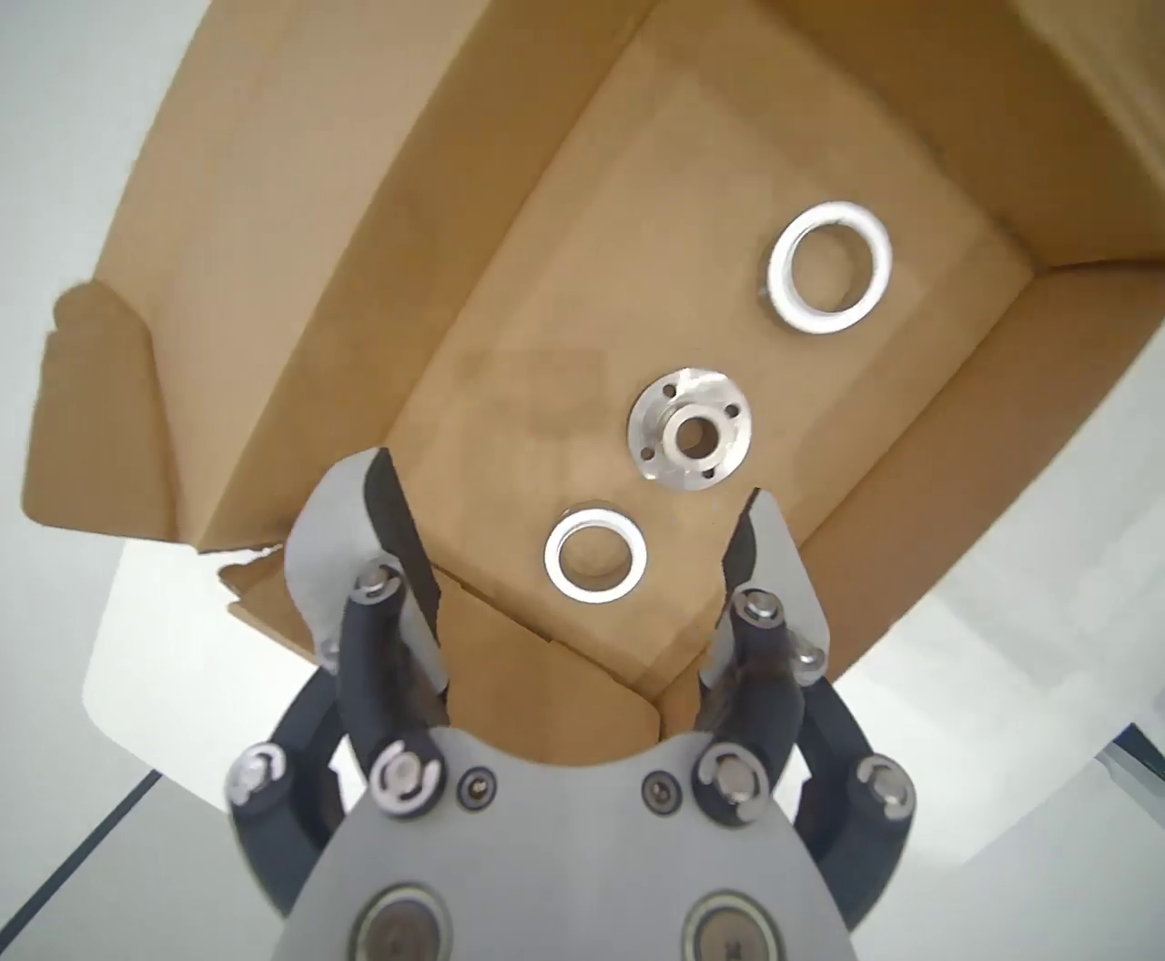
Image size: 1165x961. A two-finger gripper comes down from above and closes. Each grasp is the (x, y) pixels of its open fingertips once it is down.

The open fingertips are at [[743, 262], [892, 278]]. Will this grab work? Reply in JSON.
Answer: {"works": true}

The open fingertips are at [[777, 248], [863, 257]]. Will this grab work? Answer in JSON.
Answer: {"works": false, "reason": "too_narrow"}

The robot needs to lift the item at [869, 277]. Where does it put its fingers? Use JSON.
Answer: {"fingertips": [[798, 186], [834, 354]]}

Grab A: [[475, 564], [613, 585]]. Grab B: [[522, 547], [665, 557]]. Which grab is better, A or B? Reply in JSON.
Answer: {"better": "B", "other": "finger_hits_object"}

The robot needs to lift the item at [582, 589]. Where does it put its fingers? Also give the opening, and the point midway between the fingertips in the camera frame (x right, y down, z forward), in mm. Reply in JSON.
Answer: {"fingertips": [[524, 551], [664, 547]], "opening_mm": 71, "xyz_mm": [14, 32, 222]}

